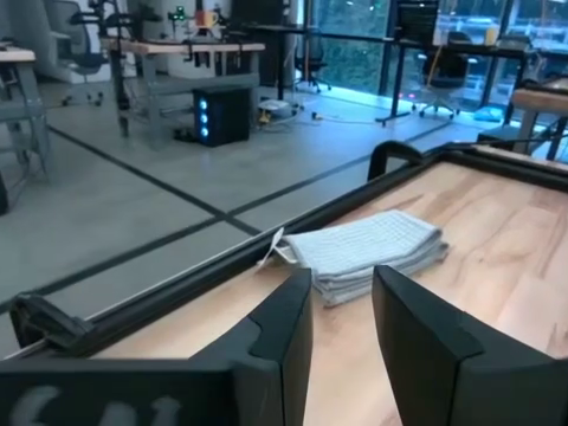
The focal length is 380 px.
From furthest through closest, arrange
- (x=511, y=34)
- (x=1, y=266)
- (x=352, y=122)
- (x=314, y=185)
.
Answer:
(x=352, y=122) > (x=511, y=34) > (x=314, y=185) > (x=1, y=266)

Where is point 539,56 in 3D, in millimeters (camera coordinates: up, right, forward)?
(1428, 2321, 3342)

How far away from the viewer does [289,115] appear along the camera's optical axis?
181.49 inches

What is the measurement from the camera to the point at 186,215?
2.363 m

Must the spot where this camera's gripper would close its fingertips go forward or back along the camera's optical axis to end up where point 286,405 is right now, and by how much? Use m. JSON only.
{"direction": "back", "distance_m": 0.045}

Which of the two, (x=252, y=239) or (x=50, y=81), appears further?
(x=50, y=81)

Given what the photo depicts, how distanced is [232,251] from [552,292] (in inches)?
13.46

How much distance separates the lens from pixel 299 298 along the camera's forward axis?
83 millimetres

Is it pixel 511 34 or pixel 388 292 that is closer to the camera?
pixel 388 292

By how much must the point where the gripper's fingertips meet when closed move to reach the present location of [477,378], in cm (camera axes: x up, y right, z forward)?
(-0.3, 1.1, -5.7)

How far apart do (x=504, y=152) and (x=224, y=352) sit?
92.1 cm

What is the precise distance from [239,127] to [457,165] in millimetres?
3146

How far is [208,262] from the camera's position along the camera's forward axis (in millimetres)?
400

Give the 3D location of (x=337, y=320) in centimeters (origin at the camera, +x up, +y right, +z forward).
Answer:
(-9.8, 4.9, 34.7)

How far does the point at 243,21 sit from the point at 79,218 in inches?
98.39

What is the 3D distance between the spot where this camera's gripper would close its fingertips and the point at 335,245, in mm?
316

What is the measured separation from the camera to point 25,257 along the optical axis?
193.8cm

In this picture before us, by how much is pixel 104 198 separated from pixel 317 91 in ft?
13.304

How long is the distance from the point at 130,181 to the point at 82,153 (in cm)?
84.8

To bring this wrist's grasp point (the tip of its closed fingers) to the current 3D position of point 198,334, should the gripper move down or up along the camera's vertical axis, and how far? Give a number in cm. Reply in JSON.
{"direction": "down", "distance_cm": 8.3}

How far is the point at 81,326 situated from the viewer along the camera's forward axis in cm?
30.2

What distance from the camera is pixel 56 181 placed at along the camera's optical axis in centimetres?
278.5

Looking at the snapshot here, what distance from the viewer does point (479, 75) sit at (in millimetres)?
4338

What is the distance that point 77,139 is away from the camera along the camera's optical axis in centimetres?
370.4

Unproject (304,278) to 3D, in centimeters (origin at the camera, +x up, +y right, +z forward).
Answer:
(-1.6, 0.5, 9.6)

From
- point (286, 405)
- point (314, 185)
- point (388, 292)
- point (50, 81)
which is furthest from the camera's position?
point (50, 81)

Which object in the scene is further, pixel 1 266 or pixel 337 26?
pixel 337 26
